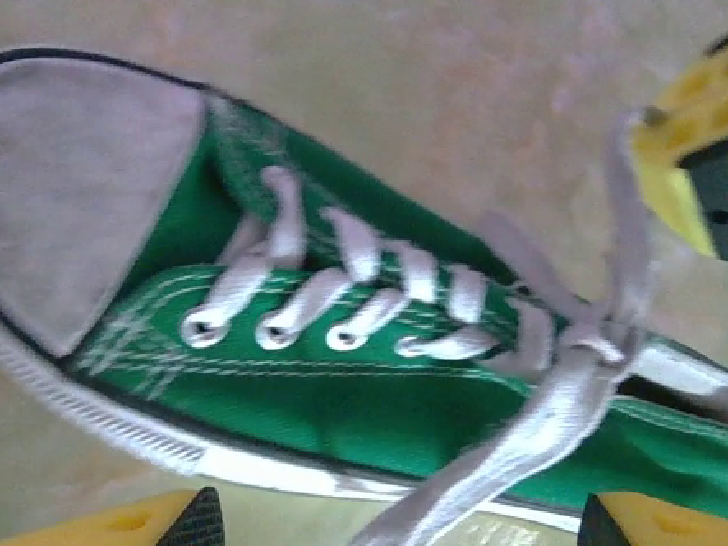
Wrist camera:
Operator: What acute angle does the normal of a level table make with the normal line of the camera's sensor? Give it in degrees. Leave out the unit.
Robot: 28
